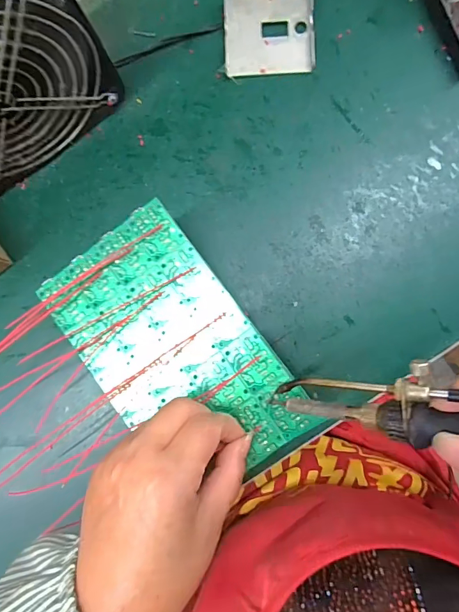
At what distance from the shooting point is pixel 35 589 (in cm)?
20.7

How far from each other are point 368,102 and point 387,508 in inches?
11.37

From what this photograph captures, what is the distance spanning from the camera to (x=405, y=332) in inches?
12.12

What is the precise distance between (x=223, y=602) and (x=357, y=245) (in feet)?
0.817

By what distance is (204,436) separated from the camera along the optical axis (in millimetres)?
207

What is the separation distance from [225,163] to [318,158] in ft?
0.238

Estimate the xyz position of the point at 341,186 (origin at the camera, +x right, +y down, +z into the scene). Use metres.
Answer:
(0.087, -0.093, 0.318)

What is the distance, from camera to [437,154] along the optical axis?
0.316 m

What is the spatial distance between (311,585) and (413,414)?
124 millimetres

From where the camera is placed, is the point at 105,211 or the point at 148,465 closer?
the point at 148,465

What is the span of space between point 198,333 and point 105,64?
0.204 meters

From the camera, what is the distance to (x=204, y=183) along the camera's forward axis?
0.326m

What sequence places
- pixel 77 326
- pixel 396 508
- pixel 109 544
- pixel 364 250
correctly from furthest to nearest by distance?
pixel 364 250 → pixel 77 326 → pixel 396 508 → pixel 109 544

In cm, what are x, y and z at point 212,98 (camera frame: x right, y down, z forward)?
(-1.4, -16.7, 33.0)

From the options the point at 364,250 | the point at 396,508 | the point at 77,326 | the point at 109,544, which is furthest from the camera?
the point at 364,250

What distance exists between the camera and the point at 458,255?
309 mm

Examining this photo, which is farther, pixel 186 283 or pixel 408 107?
pixel 408 107

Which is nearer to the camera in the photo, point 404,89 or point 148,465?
point 148,465

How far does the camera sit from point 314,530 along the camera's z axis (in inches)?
9.03

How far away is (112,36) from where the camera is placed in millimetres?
339

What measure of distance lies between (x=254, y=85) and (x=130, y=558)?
0.333 m

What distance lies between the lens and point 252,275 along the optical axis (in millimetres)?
317

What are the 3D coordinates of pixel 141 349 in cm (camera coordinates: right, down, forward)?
(-5.8, 2.8, 26.6)
